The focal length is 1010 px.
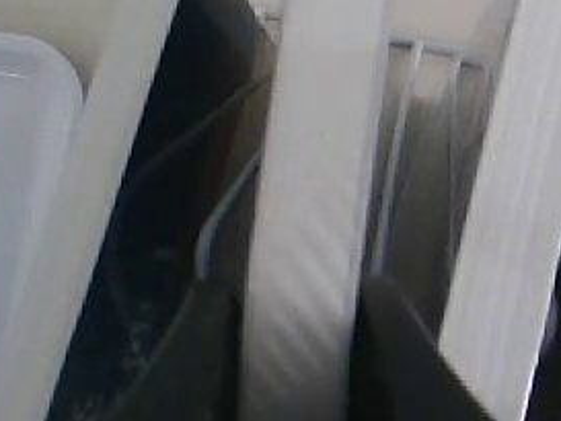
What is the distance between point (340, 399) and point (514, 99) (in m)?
0.097

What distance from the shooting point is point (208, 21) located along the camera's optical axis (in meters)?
0.218

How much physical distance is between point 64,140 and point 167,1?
0.720ft

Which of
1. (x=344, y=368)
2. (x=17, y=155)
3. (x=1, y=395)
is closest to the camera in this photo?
(x=344, y=368)

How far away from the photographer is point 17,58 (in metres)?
0.407

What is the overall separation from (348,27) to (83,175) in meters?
0.099

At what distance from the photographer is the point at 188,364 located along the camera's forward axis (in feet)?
0.317

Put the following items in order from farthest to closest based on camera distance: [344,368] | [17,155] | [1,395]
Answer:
1. [17,155]
2. [1,395]
3. [344,368]

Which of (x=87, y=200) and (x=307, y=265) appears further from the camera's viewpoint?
(x=87, y=200)

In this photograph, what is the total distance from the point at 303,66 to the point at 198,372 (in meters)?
0.033

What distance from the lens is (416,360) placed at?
99 millimetres

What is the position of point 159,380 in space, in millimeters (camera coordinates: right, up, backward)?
(-11, -15, -94)

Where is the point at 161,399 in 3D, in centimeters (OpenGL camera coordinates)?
(-1.0, -1.6, -9.1)

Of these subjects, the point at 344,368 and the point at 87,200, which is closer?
the point at 344,368

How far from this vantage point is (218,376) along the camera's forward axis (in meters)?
0.095

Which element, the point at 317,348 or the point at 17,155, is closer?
the point at 317,348

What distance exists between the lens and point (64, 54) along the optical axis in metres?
0.411

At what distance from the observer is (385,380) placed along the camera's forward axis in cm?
9.5

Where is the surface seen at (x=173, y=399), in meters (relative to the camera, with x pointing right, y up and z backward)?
(-0.009, -0.016, -0.091)

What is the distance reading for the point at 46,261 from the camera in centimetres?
19.2

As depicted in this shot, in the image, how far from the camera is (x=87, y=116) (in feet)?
0.638

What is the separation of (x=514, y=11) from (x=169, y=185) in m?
0.083

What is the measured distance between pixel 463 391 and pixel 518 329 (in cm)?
9.5
